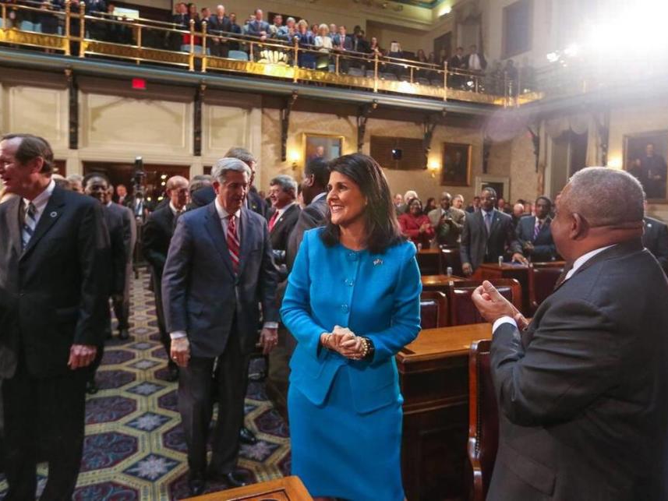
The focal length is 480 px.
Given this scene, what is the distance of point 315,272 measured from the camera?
6.14 feet

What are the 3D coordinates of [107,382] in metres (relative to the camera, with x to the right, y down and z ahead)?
(-2.03, 1.18, 4.26)

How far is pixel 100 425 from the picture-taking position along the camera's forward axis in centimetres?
347

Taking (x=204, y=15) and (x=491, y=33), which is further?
(x=491, y=33)

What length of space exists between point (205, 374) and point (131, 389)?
1.90 metres

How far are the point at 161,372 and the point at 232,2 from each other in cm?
1314

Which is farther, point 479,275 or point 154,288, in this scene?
point 479,275

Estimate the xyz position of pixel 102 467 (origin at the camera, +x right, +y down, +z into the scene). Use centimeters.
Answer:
(-142, 133, 292)

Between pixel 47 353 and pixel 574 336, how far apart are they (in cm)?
214

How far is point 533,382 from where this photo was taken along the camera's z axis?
1209 mm

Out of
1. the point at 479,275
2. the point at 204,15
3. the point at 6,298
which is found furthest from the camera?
the point at 204,15

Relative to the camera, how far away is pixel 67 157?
1048 cm

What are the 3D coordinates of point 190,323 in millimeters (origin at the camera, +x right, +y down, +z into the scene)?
(-772, 394, 2574)

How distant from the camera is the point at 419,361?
94.5 inches

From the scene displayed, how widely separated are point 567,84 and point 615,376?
1403 cm

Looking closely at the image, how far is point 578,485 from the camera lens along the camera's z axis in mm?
1227

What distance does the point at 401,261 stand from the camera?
5.92 ft

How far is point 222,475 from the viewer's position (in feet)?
8.97

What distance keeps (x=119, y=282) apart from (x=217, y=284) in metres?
0.58

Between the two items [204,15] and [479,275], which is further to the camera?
[204,15]

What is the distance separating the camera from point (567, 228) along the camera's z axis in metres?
1.31

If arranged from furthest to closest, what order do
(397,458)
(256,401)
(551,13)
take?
(551,13) → (256,401) → (397,458)

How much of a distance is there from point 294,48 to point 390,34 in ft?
24.6
